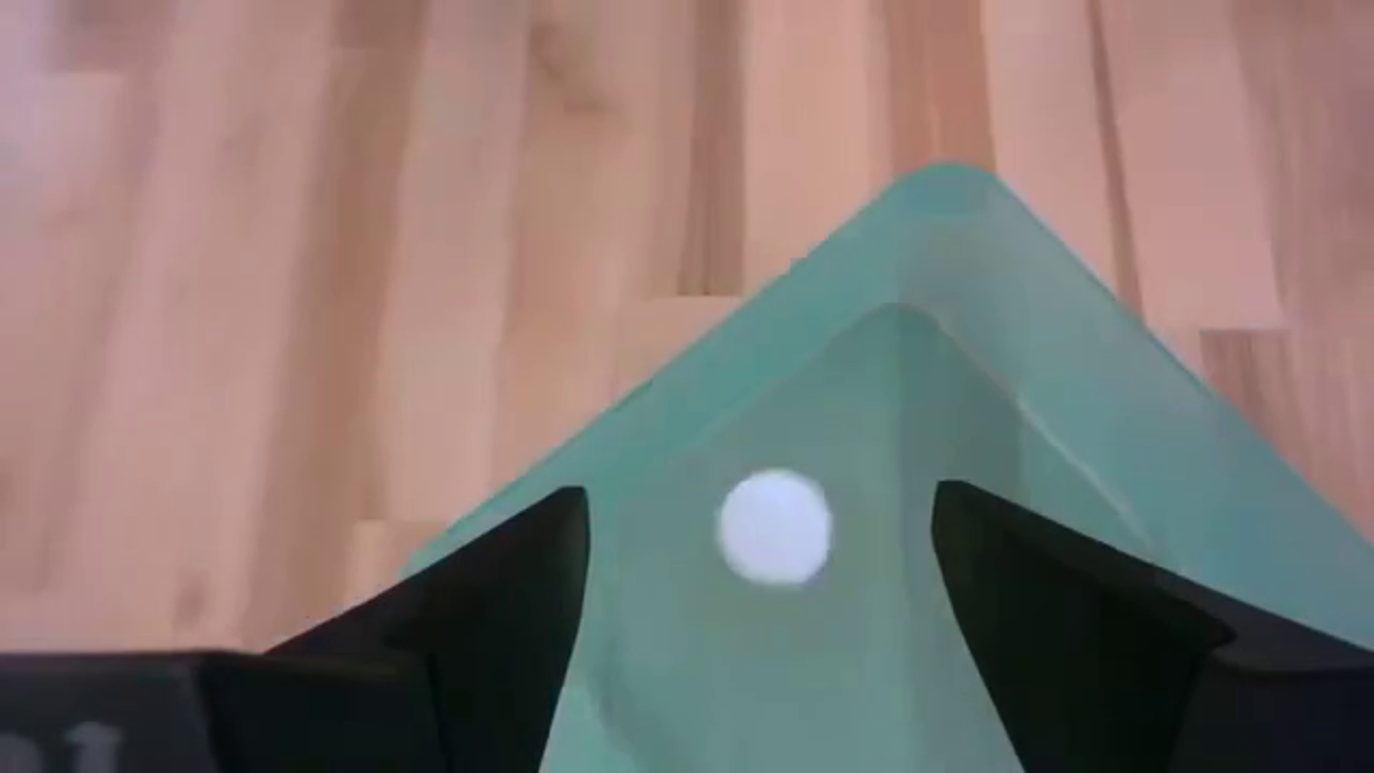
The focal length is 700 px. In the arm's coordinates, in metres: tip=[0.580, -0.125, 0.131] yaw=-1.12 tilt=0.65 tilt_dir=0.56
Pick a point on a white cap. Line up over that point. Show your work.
White cap: pixel (773, 527)
Where the gripper would land: (759, 563)
Offset right in the picture ≈ 0.006 m
Offset up in the picture ≈ 0.012 m
Picture right, in the arm's axes = (cos(yaw), sin(yaw)) = (cos(-1.12), sin(-1.12)) = (0.436, -0.900)
Picture up, in the arm's axes = (-sin(yaw), cos(yaw)) = (0.900, 0.436)
Move = offset right × picture right + offset up × picture up = 0.006 × (0.436, -0.900) + 0.012 × (0.900, 0.436) = (0.013, 0.000) m
Goal = tip + move = (0.580, -0.125) + (0.013, 0.000) = (0.593, -0.125) m
Distance to move = √(0.013² + 0.000²) = 0.013 m
Lined up before the move (within 0.02 m)? 0.013 < 0.02, so yes
